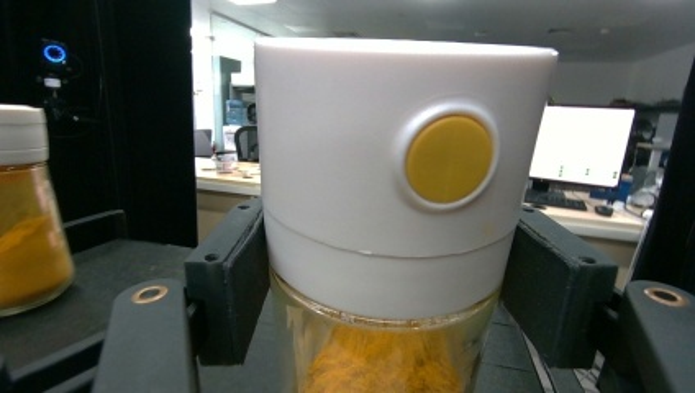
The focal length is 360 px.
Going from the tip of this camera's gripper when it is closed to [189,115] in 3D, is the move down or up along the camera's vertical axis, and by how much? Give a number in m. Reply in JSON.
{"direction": "up", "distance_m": 0.297}

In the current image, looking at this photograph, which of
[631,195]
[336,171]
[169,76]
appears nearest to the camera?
[336,171]

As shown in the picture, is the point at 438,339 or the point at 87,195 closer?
the point at 438,339

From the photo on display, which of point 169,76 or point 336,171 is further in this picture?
point 169,76

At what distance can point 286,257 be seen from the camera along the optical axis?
75 millimetres

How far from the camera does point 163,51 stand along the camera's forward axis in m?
1.252

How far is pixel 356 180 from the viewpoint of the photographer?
0.061m

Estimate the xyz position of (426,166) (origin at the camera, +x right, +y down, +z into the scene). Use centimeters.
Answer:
(1.3, -0.5, 5.9)

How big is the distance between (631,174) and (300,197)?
2.343 m

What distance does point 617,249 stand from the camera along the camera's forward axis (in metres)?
1.445

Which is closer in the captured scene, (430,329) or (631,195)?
(430,329)

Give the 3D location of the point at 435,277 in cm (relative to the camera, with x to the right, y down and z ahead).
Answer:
(1.7, 1.5, 6.8)

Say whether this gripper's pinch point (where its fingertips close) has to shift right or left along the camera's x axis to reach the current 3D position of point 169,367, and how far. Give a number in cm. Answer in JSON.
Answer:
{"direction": "left", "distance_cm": 3.5}

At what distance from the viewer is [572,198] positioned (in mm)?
1799

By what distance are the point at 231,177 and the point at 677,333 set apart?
2008mm

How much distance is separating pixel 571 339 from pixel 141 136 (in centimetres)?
152.9

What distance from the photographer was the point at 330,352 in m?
0.075

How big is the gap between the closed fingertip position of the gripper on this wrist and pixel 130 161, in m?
1.519

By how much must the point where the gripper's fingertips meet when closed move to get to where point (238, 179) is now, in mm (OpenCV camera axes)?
(-594, -98, 1808)

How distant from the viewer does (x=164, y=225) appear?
1390 mm

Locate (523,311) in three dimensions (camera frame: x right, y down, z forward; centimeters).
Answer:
(4.1, 2.7, 8.3)

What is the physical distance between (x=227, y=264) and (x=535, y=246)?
66mm

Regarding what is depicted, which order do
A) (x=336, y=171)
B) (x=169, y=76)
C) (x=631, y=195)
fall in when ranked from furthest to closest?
(x=631, y=195) > (x=169, y=76) > (x=336, y=171)

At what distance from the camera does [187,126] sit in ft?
4.224

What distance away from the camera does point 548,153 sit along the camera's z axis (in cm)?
185.9

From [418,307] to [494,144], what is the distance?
33 mm

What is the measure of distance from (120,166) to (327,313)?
153.9 cm
